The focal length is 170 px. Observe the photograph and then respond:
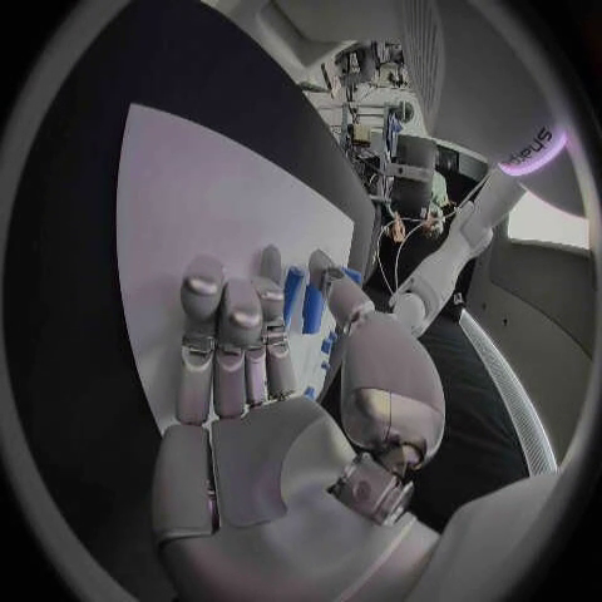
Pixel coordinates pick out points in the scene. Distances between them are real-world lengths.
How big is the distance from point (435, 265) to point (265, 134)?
45.5 centimetres

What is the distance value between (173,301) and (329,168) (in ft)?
0.71

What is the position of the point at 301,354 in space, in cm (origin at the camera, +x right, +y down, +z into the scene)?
(0.7, 6.6, 24.8)

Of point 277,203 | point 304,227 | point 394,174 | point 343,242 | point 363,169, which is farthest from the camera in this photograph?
point 363,169

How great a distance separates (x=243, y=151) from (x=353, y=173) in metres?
0.26

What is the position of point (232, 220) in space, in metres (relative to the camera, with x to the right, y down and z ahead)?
(-0.042, -0.042, 0.100)

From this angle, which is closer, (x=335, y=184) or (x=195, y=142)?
(x=195, y=142)

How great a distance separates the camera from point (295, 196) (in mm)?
150

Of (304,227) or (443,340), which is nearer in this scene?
(304,227)

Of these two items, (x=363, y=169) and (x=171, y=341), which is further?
(x=363, y=169)

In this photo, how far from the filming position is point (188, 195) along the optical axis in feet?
0.24

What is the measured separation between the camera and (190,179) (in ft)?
0.23

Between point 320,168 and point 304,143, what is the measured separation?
0.04m

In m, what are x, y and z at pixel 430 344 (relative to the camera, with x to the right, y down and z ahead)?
(1.599, 0.426, 1.613)

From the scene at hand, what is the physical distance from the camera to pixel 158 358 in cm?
7.5

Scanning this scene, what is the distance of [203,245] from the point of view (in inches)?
3.45

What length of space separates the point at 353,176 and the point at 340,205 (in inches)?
3.14

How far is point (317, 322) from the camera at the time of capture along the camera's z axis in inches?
7.36

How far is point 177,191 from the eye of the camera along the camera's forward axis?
0.07 metres

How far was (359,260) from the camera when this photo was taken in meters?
0.49

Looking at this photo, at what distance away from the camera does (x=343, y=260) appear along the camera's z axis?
0.32 m

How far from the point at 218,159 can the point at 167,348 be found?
0.09 meters

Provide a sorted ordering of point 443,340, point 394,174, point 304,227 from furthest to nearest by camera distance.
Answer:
point 443,340
point 394,174
point 304,227
